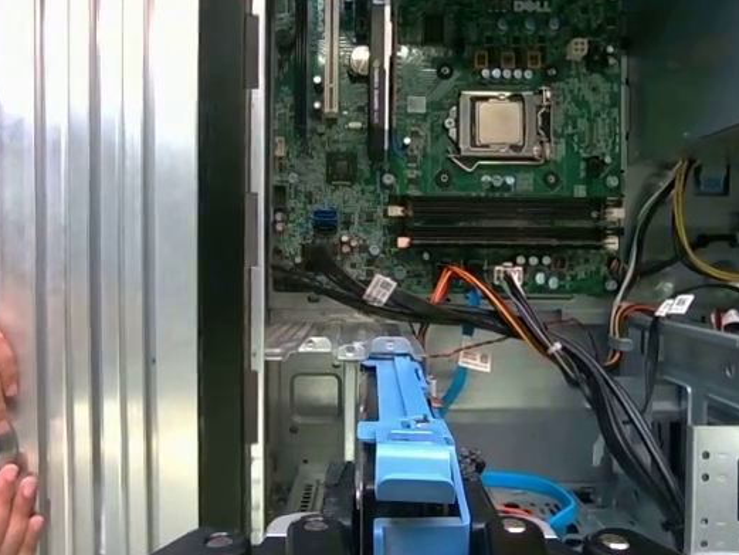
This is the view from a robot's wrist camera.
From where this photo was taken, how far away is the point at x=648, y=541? The camera is 10.8cm from the point at x=648, y=541.
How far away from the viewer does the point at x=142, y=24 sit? Close to 40.1cm.
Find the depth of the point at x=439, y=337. Somewhere near 35.7cm.
